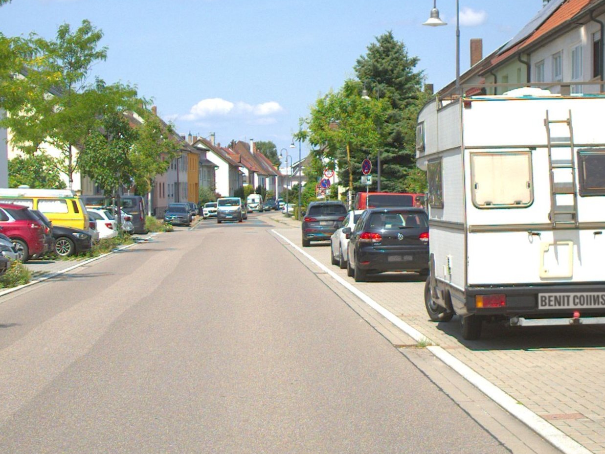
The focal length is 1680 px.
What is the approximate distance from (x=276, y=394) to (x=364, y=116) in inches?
2031

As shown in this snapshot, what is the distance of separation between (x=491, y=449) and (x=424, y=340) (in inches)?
329

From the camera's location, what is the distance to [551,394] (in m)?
13.5

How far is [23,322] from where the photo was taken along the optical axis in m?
22.2

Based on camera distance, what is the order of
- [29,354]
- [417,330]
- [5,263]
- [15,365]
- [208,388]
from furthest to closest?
[5,263], [417,330], [29,354], [15,365], [208,388]

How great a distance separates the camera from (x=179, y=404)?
42.0 ft

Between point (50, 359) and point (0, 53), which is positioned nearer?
point (50, 359)

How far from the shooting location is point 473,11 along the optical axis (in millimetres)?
44527

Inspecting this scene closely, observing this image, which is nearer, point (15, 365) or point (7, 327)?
point (15, 365)

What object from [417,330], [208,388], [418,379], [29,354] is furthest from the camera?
[417,330]

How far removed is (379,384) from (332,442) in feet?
10.9

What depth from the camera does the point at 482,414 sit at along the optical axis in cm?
1243

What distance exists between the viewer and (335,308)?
24628mm

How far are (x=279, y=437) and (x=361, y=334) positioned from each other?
8.54 meters

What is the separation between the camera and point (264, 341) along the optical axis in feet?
60.8

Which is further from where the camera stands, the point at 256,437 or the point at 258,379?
the point at 258,379

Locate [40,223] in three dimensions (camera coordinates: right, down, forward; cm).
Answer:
(-698, -10, 4447)

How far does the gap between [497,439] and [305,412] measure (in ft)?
6.25

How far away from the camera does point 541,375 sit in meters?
14.9

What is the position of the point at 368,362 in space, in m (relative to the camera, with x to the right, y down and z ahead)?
(0.64, 1.31, 16.25)

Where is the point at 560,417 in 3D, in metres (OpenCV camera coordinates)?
(1.85, 1.36, 12.08)

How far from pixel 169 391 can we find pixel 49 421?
198 centimetres

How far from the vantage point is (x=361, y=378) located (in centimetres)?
1479
